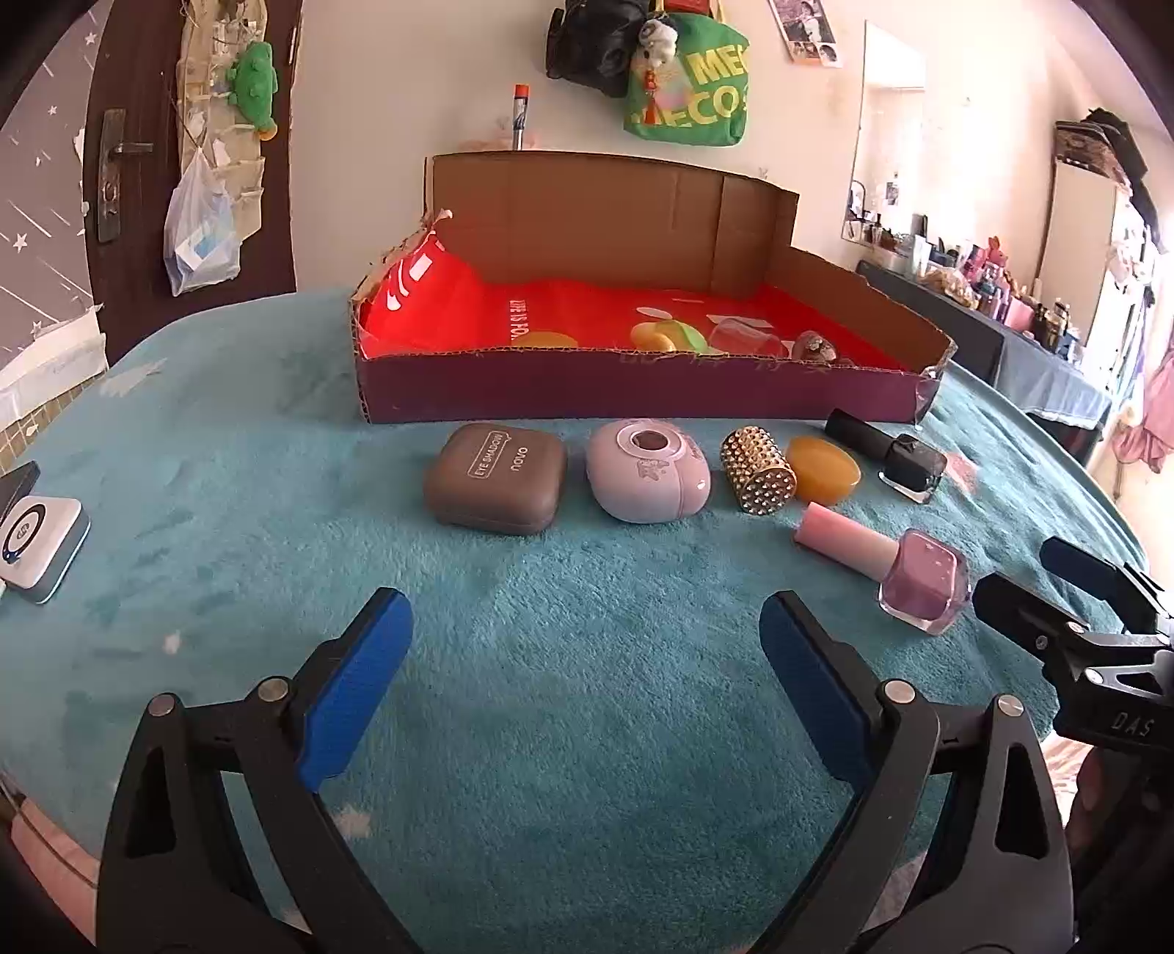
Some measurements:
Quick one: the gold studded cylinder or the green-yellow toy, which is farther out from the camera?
The green-yellow toy

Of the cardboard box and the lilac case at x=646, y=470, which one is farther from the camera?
The cardboard box

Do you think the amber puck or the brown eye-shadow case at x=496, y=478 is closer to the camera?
The brown eye-shadow case

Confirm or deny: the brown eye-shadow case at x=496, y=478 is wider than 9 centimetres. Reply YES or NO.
NO

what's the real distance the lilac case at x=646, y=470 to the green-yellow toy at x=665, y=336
Approximately 10.9 centimetres

